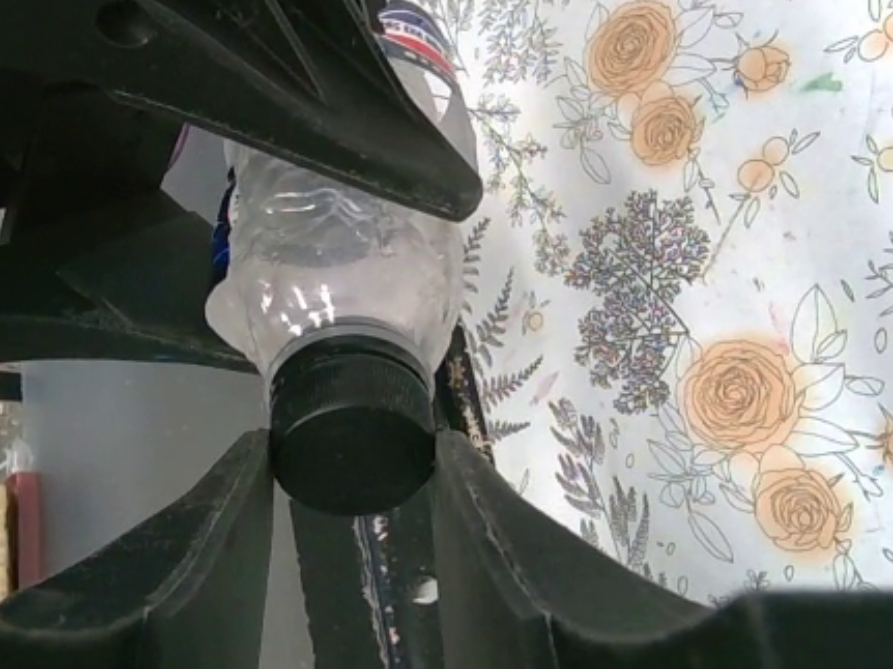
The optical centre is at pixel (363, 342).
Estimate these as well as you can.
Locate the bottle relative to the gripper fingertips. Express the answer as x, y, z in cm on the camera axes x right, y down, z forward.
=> (-0.4, -2.9, 0.8)
